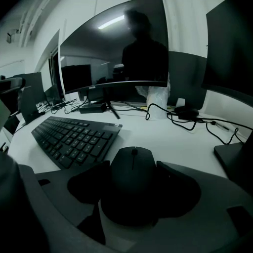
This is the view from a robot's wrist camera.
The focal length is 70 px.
Estimate depth: point x=101, y=90.
A. 40.9 centimeters
B. 20.0 centimeters
A
Estimate depth: point x=73, y=133.
A. 26.9 centimeters
B. 9.7 centimeters
C. 16.2 centimeters
C
Estimate depth: point x=153, y=140.
A. 56.8 centimeters
B. 29.9 centimeters
C. 15.8 centimeters
D. 8.3 centimeters
C
Estimate depth: point x=175, y=64.
A. 44.9 centimeters
B. 96.3 centimeters
C. 206.6 centimeters
D. 20.9 centimeters
D
Estimate depth: point x=154, y=125.
A. 20.9 centimeters
B. 9.6 centimeters
A
